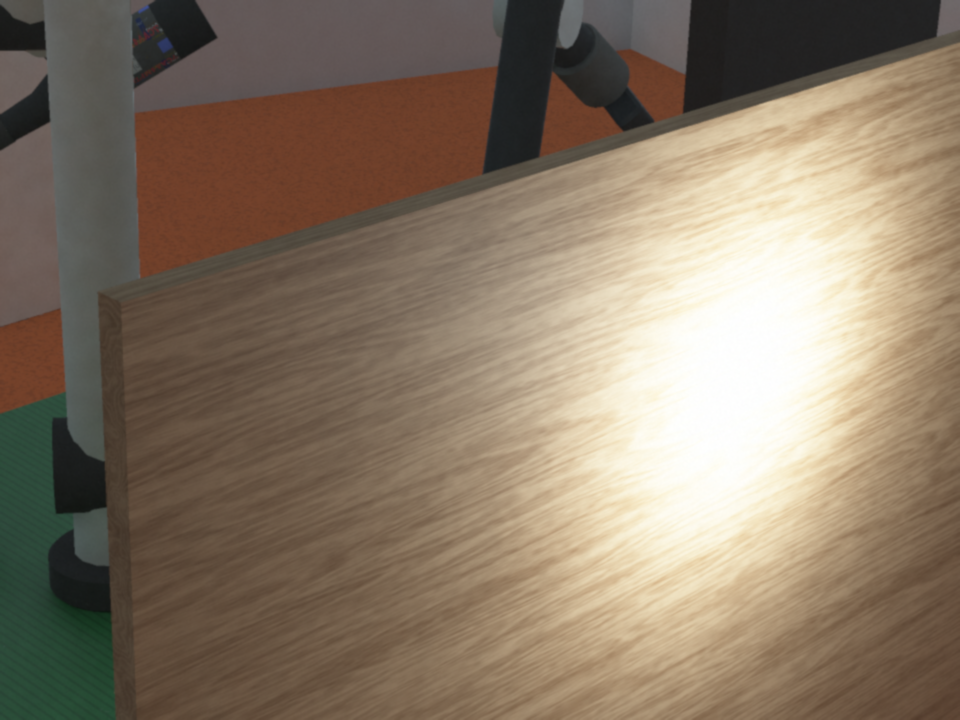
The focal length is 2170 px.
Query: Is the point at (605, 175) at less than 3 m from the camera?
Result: yep
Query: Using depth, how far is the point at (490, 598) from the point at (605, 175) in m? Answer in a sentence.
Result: The actual distance between the point at (490, 598) and the point at (605, 175) is close to 0.29 m.
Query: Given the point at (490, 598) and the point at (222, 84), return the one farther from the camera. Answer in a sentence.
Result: Of the point at (490, 598) and the point at (222, 84), the camera is farther from the point at (222, 84).
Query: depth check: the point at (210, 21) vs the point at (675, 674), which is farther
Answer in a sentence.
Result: Of the point at (210, 21) and the point at (675, 674), the camera is farther from the point at (210, 21).
